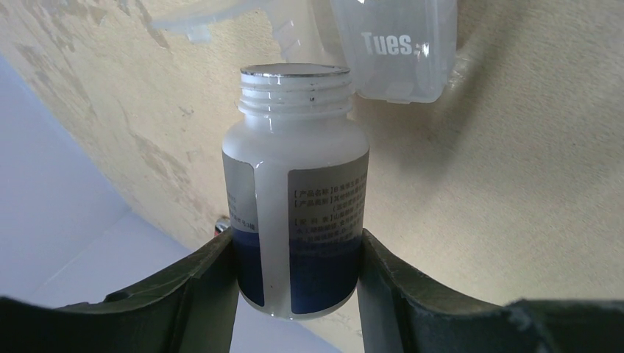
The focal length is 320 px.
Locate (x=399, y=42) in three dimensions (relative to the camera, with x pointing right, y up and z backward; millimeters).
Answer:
(28, 45, -105)

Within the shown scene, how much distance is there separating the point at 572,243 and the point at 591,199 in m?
0.028

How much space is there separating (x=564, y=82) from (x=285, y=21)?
0.334ft

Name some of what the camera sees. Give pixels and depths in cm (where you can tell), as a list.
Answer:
- white bottle (294, 184): 9.1 cm
- clear case (394, 44)

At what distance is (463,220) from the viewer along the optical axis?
16.0 cm

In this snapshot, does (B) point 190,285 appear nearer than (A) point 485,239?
Yes

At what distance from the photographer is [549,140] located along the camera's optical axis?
0.355ft

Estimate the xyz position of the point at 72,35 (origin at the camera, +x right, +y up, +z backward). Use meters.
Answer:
(-0.190, 0.111, -0.245)

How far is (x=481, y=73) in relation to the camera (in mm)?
105

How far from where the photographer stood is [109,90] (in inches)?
11.12

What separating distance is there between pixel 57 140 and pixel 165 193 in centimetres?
24.1

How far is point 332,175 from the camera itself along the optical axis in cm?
9.3

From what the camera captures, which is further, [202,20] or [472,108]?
[202,20]

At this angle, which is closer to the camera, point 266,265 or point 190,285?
point 190,285

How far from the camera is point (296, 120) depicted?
0.090 m

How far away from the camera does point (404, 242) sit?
203mm

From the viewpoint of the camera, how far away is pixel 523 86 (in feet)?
0.330
